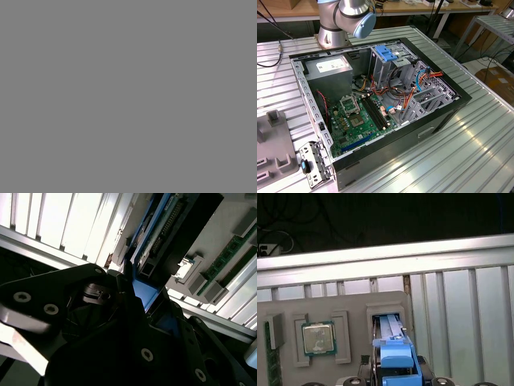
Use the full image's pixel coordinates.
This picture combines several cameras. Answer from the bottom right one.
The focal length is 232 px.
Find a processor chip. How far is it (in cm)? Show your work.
Position in the image: (317, 338)
Opposite edges: (317, 323), (320, 354)
Size in pixels = sqrt((320 - 317)^2 + (354 - 323)^2) = 31 px
True size ≈ 3.5 cm
Depth = focal length * true size / size in pixels = 232 * 3.5 / 31 = 26.2 cm
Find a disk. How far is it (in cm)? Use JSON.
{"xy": [392, 334], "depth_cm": 17.5}
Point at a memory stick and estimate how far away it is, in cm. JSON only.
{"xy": [273, 369], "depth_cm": 25.2}
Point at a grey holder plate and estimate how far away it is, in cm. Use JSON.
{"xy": [348, 302], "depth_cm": 27.1}
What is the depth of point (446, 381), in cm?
10.9
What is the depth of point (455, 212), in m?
1.116
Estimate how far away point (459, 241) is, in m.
0.278
